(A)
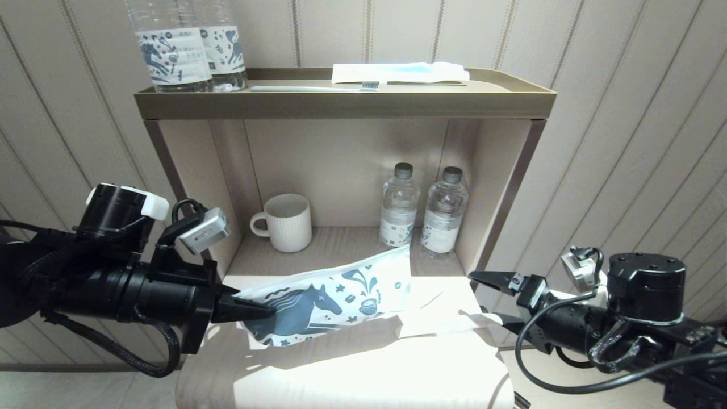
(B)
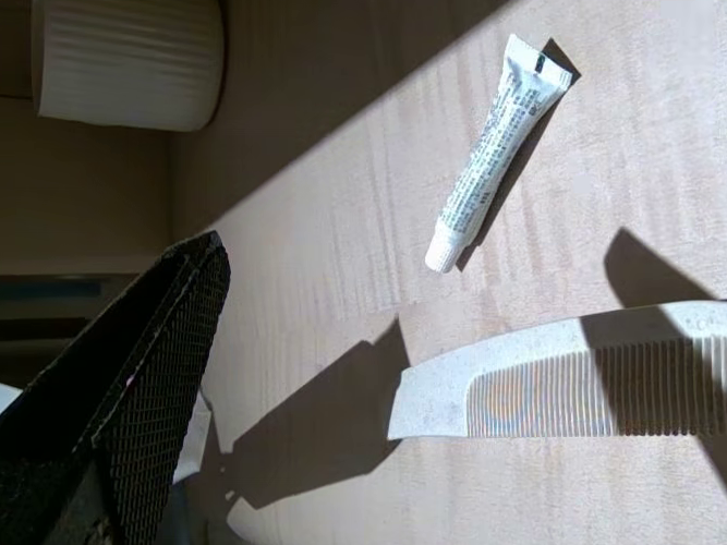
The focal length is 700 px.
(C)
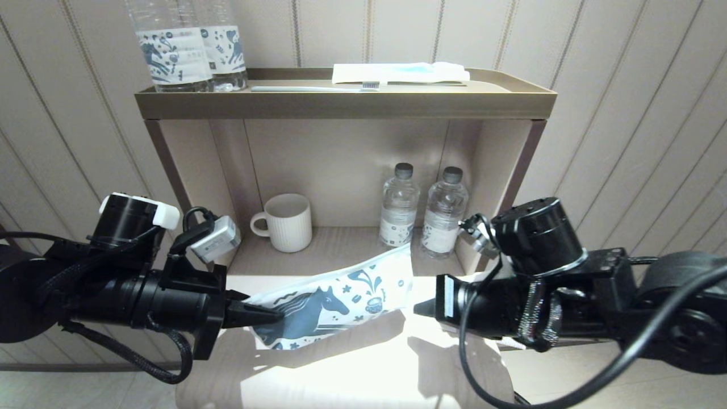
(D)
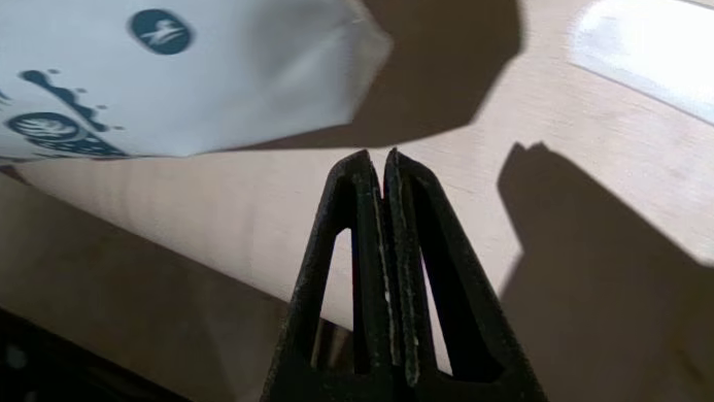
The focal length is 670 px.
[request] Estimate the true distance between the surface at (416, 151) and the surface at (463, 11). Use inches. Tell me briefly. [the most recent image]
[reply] Looks like 1.7in.
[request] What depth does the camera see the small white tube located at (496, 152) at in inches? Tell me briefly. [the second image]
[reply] 7.4in.
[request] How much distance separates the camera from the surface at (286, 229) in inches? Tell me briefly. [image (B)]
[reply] 13.7in.
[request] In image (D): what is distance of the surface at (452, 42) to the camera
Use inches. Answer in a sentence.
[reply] The surface at (452, 42) sits about 7.8in away.
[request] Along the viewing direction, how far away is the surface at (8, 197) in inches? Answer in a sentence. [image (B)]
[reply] It's about 19.7in away.
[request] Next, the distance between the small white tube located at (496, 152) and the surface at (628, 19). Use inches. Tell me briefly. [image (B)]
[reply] roughly 1.8in
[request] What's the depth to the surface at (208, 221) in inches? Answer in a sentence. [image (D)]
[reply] It's roughly 10.4in from the lens.
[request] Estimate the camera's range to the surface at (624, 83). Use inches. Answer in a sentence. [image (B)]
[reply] The surface at (624, 83) sits about 6.3in away.
